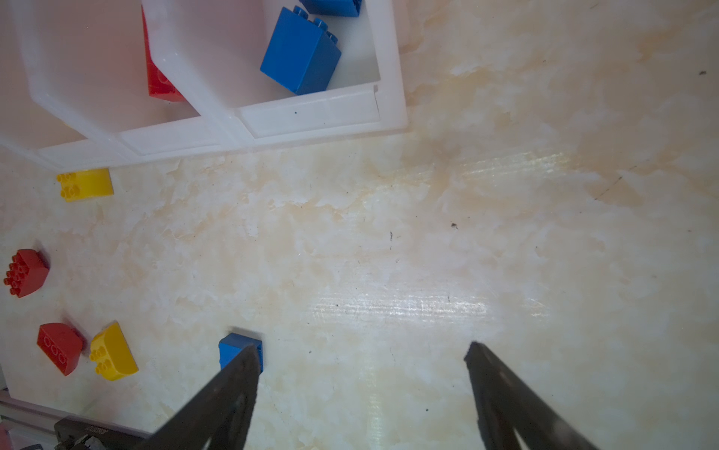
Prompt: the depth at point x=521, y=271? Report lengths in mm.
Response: Approximately 168 millimeters

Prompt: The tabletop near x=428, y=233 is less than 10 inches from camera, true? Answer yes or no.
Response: Yes

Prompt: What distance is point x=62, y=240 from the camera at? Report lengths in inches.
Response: Approximately 12.9 inches

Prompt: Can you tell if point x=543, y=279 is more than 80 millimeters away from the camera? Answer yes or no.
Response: Yes

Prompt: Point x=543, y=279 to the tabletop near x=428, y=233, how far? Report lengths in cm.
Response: Approximately 7.8 centimeters

